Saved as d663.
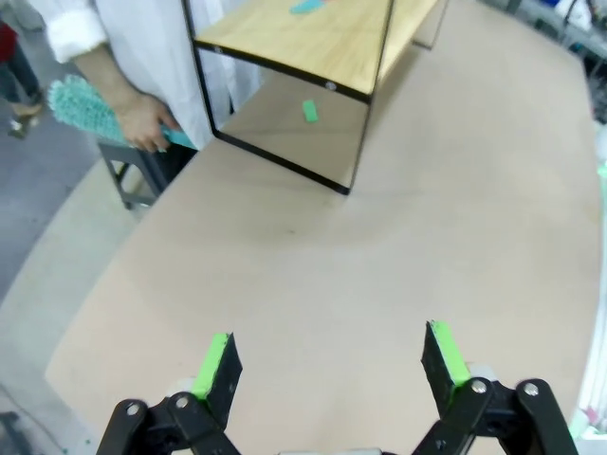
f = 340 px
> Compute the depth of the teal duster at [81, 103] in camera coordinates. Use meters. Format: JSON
{"answer_m": 0.527}
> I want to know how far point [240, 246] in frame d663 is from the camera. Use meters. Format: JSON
{"answer_m": 0.385}
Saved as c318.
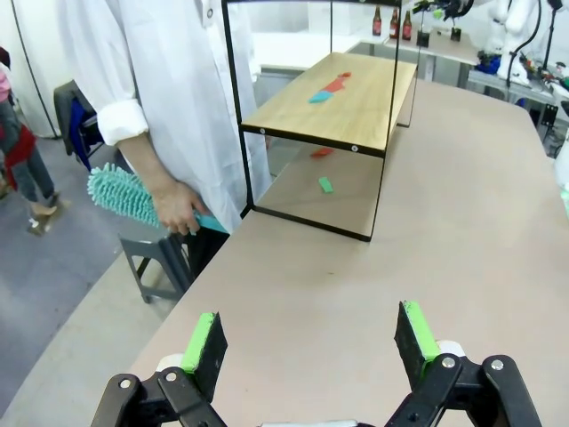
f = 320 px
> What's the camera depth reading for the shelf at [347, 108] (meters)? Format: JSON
{"answer_m": 0.455}
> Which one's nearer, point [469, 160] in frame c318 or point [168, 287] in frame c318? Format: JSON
{"answer": "point [469, 160] in frame c318"}
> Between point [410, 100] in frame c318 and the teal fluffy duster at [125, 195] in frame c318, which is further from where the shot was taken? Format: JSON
{"answer": "point [410, 100] in frame c318"}
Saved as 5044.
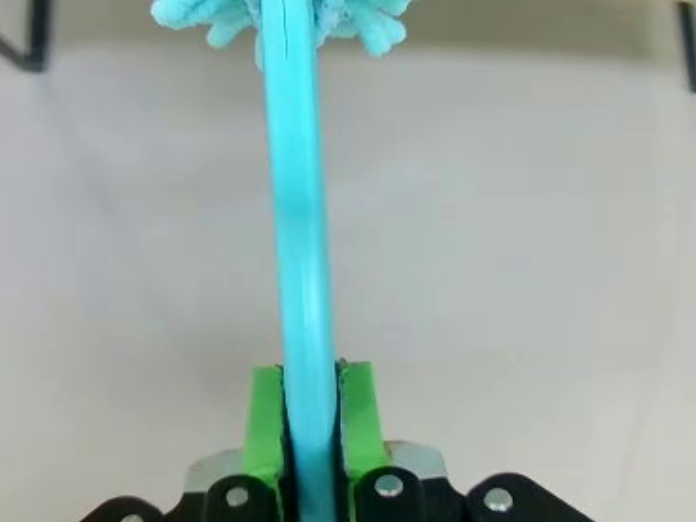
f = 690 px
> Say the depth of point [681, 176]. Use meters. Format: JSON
{"answer_m": 0.397}
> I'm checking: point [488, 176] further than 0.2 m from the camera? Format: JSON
{"answer": true}
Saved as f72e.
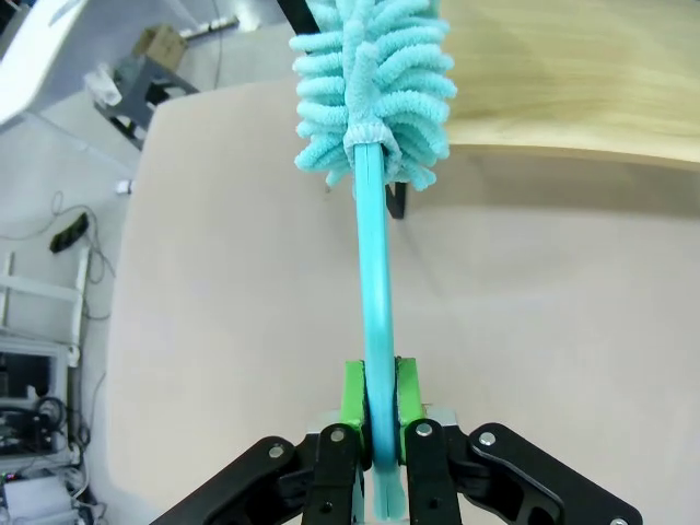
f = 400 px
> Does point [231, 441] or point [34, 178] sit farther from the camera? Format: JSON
{"answer": "point [34, 178]"}
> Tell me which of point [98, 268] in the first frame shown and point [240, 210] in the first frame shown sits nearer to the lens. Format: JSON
{"answer": "point [240, 210] in the first frame shown"}
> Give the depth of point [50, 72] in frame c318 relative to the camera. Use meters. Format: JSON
{"answer_m": 2.251}
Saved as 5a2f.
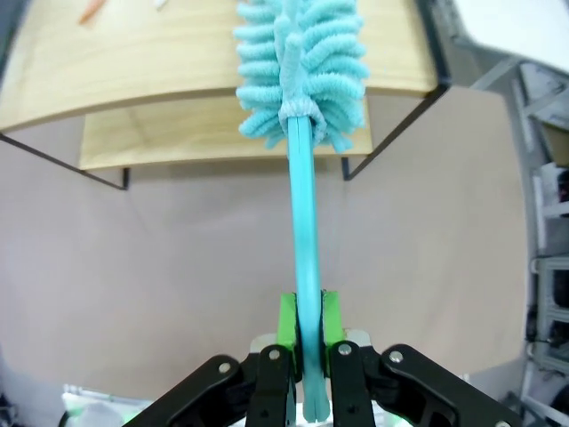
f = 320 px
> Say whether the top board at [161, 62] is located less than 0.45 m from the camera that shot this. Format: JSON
{"answer": true}
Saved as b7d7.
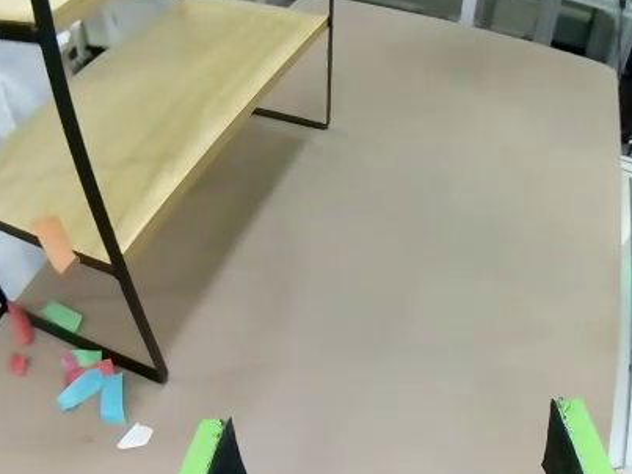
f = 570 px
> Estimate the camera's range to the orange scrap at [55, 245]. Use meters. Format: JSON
{"answer_m": 0.384}
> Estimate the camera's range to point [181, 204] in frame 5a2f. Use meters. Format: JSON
{"answer_m": 0.539}
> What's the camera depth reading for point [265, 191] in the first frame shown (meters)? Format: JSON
{"answer_m": 0.418}
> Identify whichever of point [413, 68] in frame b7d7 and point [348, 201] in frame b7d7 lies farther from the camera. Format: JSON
{"answer": "point [413, 68] in frame b7d7"}
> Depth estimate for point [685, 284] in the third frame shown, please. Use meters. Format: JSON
{"answer_m": 0.400}
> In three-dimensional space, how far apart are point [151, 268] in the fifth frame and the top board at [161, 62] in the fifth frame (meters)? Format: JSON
{"answer_m": 0.405}
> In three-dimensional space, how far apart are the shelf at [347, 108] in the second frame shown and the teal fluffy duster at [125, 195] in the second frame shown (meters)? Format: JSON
{"answer_m": 0.515}
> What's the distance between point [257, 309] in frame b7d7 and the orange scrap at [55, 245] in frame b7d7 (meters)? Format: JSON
{"answer_m": 0.217}
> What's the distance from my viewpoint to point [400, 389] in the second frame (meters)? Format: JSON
{"answer_m": 0.316}
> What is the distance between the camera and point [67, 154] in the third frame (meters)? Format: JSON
{"answer_m": 0.342}
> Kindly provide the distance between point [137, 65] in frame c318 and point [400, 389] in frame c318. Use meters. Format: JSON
{"answer_m": 0.647}
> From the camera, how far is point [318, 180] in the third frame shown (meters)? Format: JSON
{"answer_m": 0.129}
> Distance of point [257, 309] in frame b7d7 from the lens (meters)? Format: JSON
{"answer_m": 0.543}
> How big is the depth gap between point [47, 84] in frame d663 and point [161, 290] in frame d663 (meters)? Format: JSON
{"answer_m": 1.422}
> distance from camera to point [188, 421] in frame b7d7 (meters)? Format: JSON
{"answer_m": 0.462}
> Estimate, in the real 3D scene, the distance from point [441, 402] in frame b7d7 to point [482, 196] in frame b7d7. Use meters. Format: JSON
{"answer_m": 0.275}
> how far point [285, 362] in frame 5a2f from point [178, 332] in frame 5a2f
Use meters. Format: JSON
{"answer_m": 0.486}
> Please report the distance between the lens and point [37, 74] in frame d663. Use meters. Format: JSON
{"answer_m": 1.844}
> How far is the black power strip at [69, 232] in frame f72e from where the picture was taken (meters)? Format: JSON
{"answer_m": 1.756}
